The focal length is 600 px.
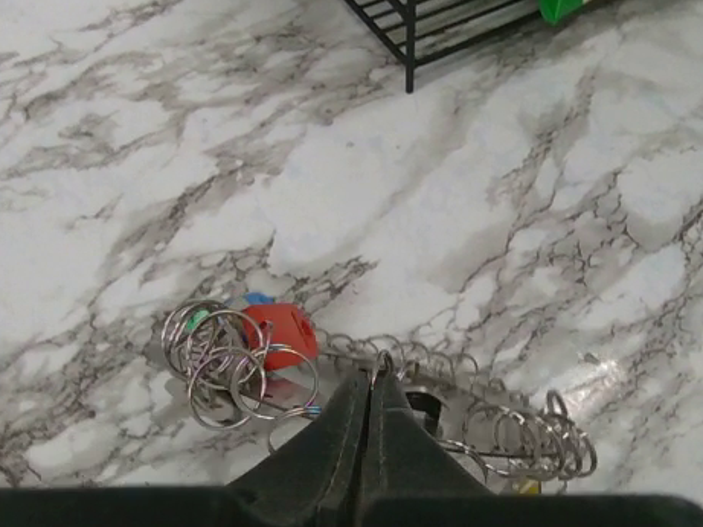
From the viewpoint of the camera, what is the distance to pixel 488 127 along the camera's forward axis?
35.6 cm

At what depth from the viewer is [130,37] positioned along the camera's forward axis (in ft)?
1.35

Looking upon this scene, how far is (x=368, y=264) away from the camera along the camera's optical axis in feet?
1.03

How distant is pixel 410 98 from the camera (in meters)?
0.37

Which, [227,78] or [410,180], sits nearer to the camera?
[410,180]

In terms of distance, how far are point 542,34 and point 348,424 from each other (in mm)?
364

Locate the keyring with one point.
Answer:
[494, 419]

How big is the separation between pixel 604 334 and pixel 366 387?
196 millimetres

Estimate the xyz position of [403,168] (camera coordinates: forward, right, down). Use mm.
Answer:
(344, 30, -54)

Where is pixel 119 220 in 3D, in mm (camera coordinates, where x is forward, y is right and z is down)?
(336, -125, -23)

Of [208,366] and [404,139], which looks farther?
[404,139]

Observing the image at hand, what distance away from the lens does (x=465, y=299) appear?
0.982 ft

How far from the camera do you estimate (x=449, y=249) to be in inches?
12.40

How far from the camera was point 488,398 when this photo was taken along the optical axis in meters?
0.27

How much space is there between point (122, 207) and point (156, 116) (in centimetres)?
6.7

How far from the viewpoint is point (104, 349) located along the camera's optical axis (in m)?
0.30

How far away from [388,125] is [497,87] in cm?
7.5

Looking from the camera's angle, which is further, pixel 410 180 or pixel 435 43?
pixel 435 43
